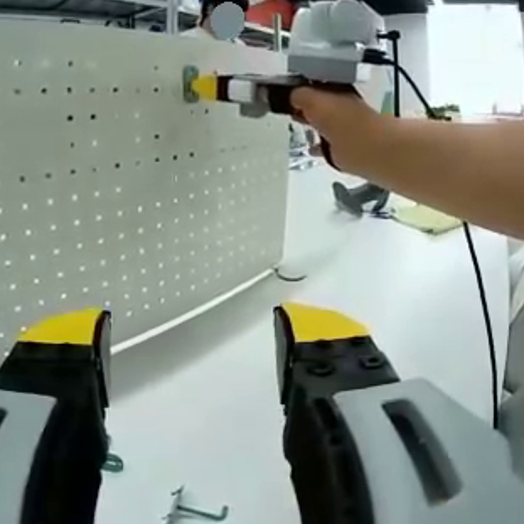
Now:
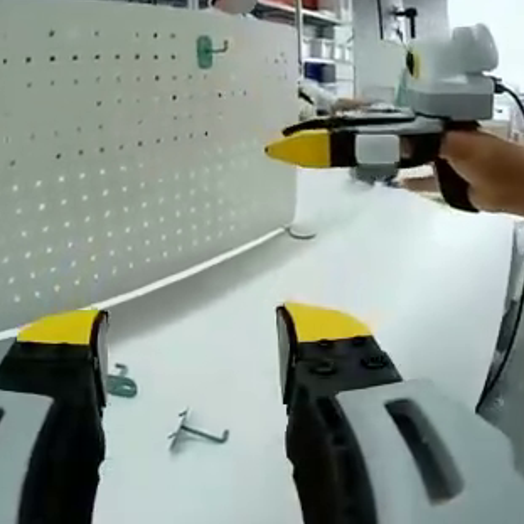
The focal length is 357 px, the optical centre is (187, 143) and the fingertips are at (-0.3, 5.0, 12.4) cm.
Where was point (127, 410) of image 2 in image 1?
[115, 484]
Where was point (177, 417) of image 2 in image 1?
[171, 496]
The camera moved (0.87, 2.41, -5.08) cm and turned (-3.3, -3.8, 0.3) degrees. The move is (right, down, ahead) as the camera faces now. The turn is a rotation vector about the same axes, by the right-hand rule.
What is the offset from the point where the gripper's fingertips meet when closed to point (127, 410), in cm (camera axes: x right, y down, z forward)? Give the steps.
Same point in image 1: (115, 484)
Lens distortion: too large to triangulate
Depth ≈ 25.0 cm
Right of the camera ≈ -5.3 cm
Down from the camera ≈ 23.8 cm
Offset = (right, down, depth) - fingertips = (-5.3, 23.8, 25.0) - (-0.3, 5.0, 12.4) = (-5.0, 18.8, 12.6) cm
Between the fingers? no
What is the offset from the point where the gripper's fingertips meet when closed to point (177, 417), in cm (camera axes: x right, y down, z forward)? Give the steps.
Same point in image 1: (171, 496)
Lens distortion: too large to triangulate
Depth ≈ 24.2 cm
Right of the camera ≈ -0.8 cm
Down from the camera ≈ 23.7 cm
Offset = (right, down, depth) - fingertips = (-0.8, 23.7, 24.2) - (-0.3, 5.0, 12.4) = (-0.5, 18.7, 11.8) cm
Between the fingers? no
